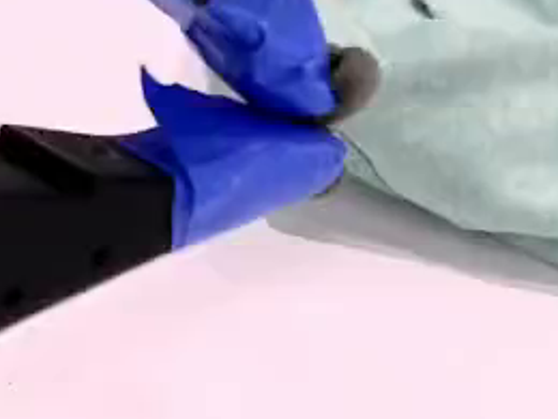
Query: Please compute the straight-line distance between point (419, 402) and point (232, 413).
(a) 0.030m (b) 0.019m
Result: (a)
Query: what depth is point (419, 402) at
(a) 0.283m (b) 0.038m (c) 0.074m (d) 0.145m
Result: (d)
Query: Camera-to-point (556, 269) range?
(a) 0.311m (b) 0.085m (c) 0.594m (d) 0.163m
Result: (d)
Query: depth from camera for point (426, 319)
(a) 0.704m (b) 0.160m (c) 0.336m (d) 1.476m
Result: (b)
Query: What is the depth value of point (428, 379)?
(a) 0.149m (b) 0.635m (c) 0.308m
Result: (a)
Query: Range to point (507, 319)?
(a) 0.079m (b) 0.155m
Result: (b)
